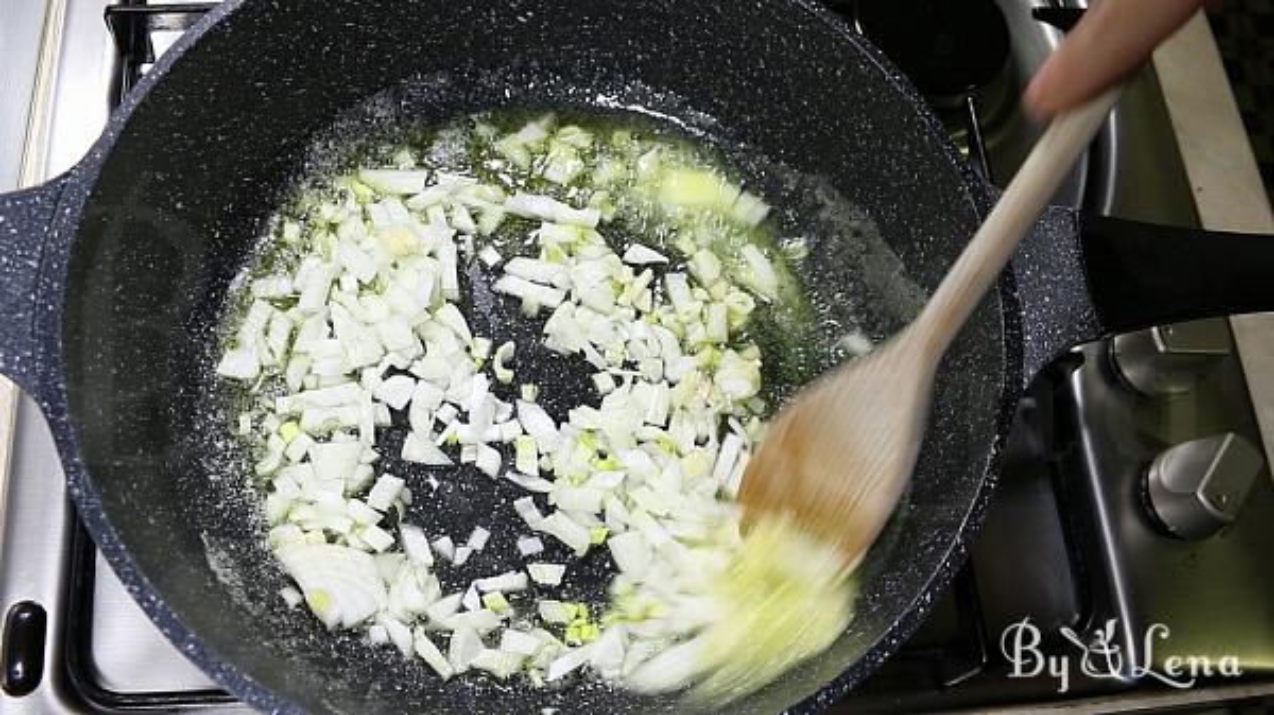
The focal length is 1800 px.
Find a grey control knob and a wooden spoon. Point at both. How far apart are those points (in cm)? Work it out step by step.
Grey control knob: at (1202, 484), depth ≈ 61.3 cm
Wooden spoon: at (897, 378), depth ≈ 54.9 cm
Gap in the image plane ≈ 11.9 cm
Depth gap = 61.3 - 54.9 = 6.4 cm
Straight-line distance = √(gap in the image plane² + depth gap²) = √(11.9² + 6.4²) = 13.5 cm
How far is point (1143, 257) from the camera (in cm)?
56.6
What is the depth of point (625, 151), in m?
0.707
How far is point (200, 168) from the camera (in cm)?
63.7
